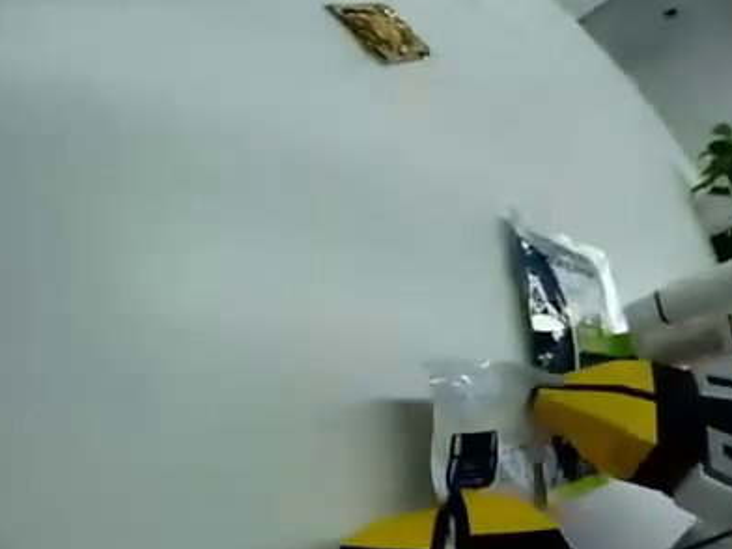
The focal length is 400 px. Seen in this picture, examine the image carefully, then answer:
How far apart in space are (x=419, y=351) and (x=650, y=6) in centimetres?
369.2

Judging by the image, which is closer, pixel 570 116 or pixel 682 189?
pixel 570 116

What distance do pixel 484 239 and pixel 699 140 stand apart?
2778 mm

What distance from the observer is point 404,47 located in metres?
0.236

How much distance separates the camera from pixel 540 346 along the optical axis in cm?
18.1

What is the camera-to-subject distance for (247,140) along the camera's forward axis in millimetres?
148

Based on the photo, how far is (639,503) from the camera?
183 mm

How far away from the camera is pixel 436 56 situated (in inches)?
10.06

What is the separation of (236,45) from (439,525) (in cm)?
21.4

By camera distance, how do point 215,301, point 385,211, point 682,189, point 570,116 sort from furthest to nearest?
point 682,189
point 570,116
point 385,211
point 215,301

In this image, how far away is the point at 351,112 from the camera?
18.4 cm

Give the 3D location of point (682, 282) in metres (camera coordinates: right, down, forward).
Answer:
(0.217, 0.001, 0.210)

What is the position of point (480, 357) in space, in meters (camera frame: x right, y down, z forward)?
(0.049, 0.036, 0.163)

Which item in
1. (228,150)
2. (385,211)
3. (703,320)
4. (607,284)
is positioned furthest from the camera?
(607,284)

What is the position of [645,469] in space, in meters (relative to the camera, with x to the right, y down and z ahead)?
(0.096, 0.068, 0.101)

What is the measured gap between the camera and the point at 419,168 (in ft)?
0.629

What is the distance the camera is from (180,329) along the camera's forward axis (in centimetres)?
11.0

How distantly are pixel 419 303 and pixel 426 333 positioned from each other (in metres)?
0.013

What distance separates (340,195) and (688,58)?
3216 millimetres

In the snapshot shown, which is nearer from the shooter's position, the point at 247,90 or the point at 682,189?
the point at 247,90

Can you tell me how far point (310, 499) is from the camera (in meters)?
0.107

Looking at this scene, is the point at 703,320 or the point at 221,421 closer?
the point at 221,421
